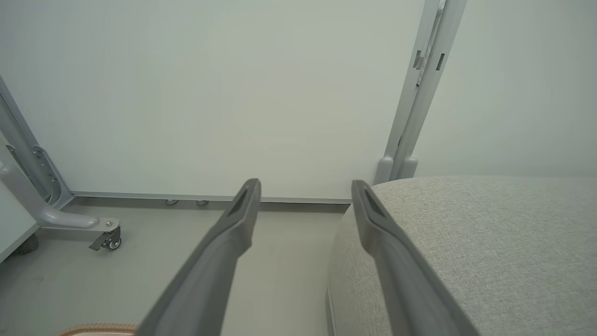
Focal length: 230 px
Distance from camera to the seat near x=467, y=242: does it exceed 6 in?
Yes.

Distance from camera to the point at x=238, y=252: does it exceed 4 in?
No.

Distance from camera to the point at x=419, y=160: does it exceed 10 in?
Yes.

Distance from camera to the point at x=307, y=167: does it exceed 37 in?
No.

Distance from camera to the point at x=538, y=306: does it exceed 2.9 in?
Yes.

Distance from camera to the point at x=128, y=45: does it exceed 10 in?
Yes.

